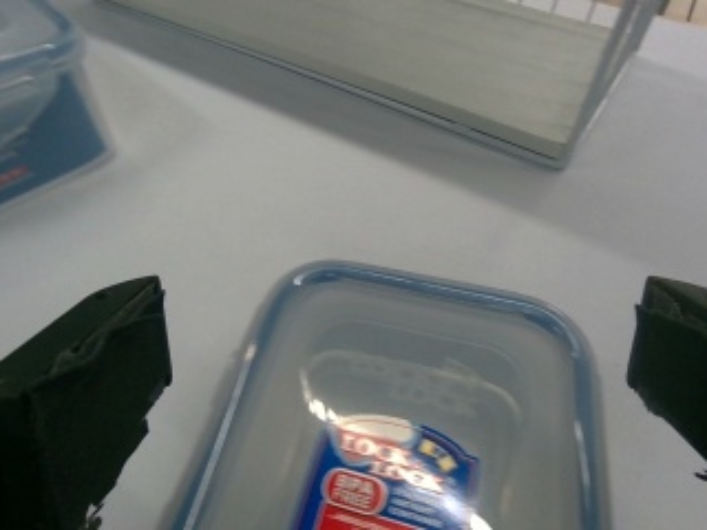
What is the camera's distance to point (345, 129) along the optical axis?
27.9cm

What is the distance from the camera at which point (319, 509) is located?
0.342ft

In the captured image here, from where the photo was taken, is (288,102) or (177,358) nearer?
(177,358)

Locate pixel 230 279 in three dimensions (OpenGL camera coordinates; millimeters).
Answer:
(-53, -6, -210)

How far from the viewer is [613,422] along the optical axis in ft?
0.551

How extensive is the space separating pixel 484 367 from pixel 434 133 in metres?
0.148

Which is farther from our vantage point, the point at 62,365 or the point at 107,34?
the point at 107,34

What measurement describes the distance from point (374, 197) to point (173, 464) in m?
0.148

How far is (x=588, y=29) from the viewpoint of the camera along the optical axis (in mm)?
327

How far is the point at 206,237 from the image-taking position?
226 mm

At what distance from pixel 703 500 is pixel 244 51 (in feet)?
1.123

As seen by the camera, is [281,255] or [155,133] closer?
[281,255]

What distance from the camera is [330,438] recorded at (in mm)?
114

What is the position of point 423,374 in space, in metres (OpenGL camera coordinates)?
(0.026, -0.041, -0.180)

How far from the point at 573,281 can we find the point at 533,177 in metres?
0.068

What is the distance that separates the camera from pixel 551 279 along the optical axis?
0.684 feet

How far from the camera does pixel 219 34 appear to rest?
0.337m

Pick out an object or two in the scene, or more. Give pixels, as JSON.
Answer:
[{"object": "small box", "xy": [389, 407]}]
